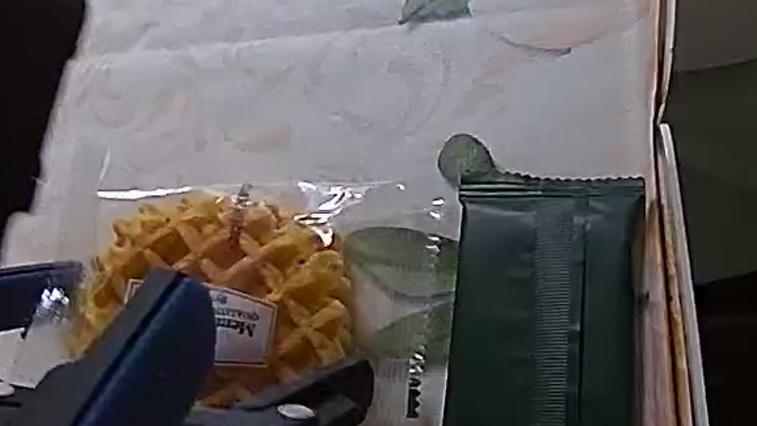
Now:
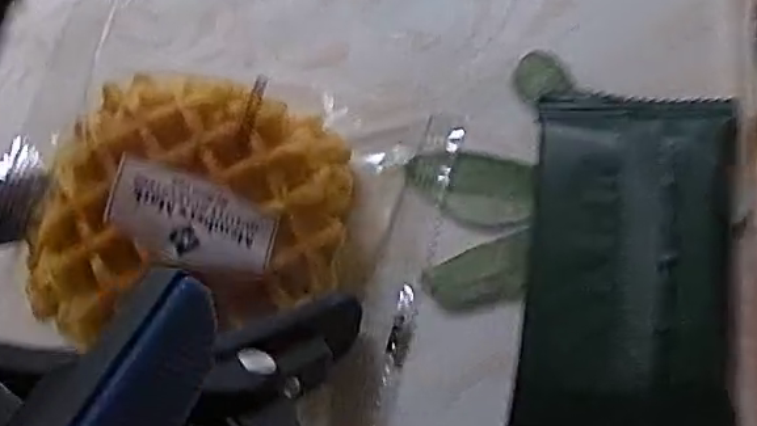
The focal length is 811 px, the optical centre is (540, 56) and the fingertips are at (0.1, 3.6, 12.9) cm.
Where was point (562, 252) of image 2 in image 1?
[484, 322]
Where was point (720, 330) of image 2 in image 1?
[628, 393]
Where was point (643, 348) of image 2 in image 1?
[558, 409]
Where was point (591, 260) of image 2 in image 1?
[510, 329]
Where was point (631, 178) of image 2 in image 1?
[546, 255]
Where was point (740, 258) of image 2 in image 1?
[643, 328]
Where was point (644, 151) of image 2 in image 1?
[558, 229]
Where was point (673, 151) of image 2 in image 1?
[584, 229]
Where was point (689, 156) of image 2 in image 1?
[599, 233]
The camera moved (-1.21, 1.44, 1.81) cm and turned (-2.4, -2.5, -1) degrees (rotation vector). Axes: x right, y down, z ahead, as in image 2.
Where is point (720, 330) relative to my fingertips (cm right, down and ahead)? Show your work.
In image 1: (628, 393)
Lens distortion: too large to triangulate
Estimated depth ≈ 17.0 cm
Right of the camera ≈ 4.0 cm
Down from the camera ≈ 6.1 cm
From the fingertips = (right, down, depth) − fingertips = (4.0, 6.1, 17.0) − (0.1, 3.6, 12.9) = (3.9, 2.5, 4.1) cm
Between the fingers? no
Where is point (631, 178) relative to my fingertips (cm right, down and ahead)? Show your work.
In image 1: (546, 255)
Lens distortion: small
With the camera's turn undone = (546, 255) rotated by (2.4, 2.5, 1) degrees = (578, 220)
Parallax in x = 578 − 631 = -53 px
Pixels from centre = 578 − 540 = 38 px
Depth = (focal length × move right − pixels from centre × move ahead) ÷ parallax = (811 × (-1.21) − 38 × 1.81) ÷ (-53) = (-981.31 − 68.78) ÷ (-53) = -1050.09 ÷ (-53) = 19.8 cm
Right of the camera = (x − centre x) × depth ÷ focal length = (631 − 540) × 19.8 ÷ 811 = 2.2 cm
Down from the camera = (y − centre y) × depth ÷ focal length = (178 − 56) × 19.8 ÷ 811 = 3.0 cm
From the fingertips = (right, down, depth) − fingertips = (2.2, 3.0, 19.8) − (0.1, 3.6, 12.9) = (2.1, -0.6, 6.9) cm
Between the fingers? no
